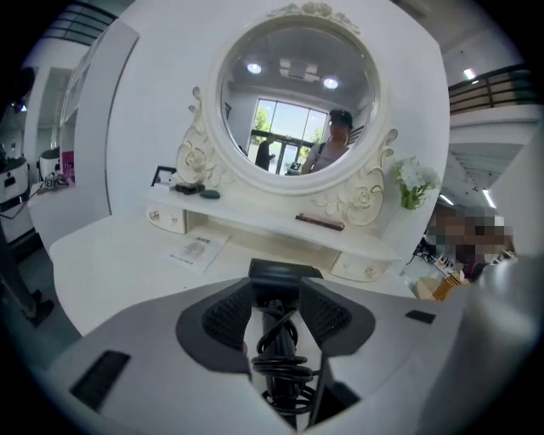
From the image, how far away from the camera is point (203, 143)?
31.6 cm

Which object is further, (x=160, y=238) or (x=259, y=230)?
(x=259, y=230)

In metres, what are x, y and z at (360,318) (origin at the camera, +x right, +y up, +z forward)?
(0.043, -0.051, 0.046)

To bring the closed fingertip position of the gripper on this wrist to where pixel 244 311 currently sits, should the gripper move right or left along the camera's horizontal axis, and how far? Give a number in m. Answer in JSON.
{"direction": "left", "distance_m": 0.034}

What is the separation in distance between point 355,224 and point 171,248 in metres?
0.492

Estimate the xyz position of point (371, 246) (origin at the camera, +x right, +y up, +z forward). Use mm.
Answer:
(247, -78, 278)

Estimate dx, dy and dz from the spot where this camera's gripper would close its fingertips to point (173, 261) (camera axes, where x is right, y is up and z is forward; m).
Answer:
(-0.210, -0.037, 0.102)

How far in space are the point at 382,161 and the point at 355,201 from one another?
5.88 inches

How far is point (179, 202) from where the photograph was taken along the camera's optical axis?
0.871ft

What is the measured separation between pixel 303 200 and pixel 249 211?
0.151 meters

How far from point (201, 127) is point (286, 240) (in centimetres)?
42.1

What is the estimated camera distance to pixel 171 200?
26.4 centimetres

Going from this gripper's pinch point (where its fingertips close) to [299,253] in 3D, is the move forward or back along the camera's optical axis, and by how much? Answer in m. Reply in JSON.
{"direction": "forward", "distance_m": 0.232}

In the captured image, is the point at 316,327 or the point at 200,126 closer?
the point at 316,327

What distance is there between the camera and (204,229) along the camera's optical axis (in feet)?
1.102

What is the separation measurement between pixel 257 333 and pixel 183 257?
0.203m

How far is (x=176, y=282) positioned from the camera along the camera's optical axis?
0.576ft

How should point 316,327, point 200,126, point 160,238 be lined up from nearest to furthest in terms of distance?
point 316,327
point 160,238
point 200,126

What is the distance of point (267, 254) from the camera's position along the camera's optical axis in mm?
312

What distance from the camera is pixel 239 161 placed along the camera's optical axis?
0.327 m

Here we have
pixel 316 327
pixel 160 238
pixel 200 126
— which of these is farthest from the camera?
pixel 200 126

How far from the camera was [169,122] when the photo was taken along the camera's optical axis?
0.341 metres

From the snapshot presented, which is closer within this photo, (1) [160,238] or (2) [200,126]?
(1) [160,238]

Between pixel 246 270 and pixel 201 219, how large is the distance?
211mm

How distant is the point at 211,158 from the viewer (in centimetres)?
33.3

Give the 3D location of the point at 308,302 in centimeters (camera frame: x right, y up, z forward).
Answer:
(2.9, -7.4, 9.7)

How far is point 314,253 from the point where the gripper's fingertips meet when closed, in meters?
0.272
